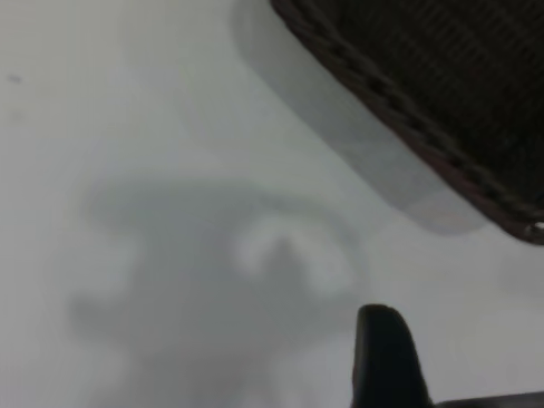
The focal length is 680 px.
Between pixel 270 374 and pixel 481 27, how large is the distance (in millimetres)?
233

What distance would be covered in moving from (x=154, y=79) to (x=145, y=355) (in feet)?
0.52

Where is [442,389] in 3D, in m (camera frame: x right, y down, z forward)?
(0.098, 0.107, 0.400)

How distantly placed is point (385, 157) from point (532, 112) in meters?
0.09

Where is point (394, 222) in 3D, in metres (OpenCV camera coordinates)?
(0.072, 0.011, 0.403)

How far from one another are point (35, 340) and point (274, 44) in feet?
0.72

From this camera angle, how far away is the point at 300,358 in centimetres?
39.4

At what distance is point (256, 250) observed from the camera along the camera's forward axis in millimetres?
395

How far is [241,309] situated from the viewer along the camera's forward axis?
15.46 inches

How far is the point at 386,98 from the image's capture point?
306mm

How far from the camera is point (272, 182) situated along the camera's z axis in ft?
1.31

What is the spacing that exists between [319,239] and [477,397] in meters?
0.13

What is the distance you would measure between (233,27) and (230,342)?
184 mm

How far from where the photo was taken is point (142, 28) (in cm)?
39.7

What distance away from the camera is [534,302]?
1.332ft

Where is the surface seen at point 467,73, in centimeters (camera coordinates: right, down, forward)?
(11.4, -7.7, 40.3)

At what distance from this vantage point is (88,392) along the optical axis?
384 millimetres

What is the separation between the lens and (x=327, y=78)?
1.327 feet
